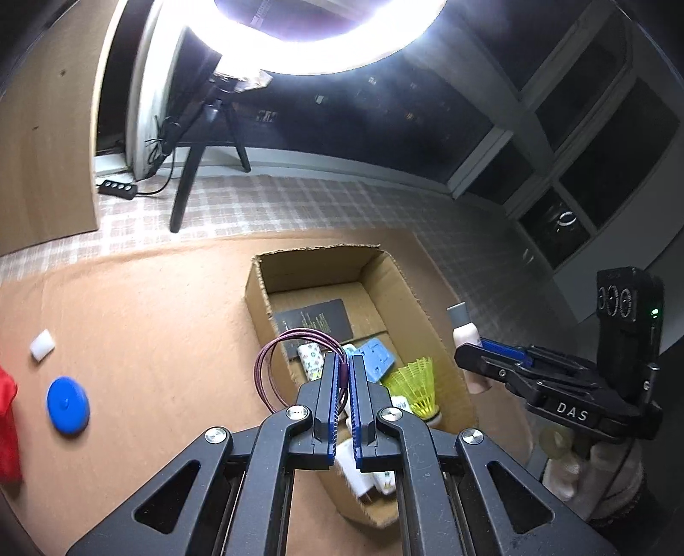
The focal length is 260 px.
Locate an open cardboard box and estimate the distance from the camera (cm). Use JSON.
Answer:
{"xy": [257, 295], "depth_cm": 22.8}

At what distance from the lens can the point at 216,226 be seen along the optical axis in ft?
1.017

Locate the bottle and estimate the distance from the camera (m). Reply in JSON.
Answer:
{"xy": [464, 334], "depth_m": 0.176}

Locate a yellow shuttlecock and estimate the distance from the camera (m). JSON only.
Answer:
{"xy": [417, 385], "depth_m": 0.255}

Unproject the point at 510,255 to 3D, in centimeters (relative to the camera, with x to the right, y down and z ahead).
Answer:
(62.0, -13.7, 83.1)

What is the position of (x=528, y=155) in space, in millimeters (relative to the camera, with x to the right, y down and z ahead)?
(777, -577, 795)

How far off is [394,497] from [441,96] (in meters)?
0.745

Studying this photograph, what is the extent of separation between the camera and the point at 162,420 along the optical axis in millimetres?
166

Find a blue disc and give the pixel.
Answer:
(67, 405)

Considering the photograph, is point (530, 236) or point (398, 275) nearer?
point (398, 275)

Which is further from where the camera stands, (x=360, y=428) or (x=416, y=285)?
(x=416, y=285)

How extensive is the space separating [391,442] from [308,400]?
0.114 ft

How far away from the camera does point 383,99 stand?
1.452ft

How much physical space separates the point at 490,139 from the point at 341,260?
29.55 inches

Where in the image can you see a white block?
(42, 345)

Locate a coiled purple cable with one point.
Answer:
(274, 364)

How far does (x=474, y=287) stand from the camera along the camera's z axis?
21.01 inches

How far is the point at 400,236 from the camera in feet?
1.597

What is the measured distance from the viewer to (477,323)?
0.462m

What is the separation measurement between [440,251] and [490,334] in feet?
0.685

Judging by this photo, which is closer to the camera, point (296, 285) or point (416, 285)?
point (296, 285)

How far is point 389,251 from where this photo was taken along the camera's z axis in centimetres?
44.2

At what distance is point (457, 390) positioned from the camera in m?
0.262
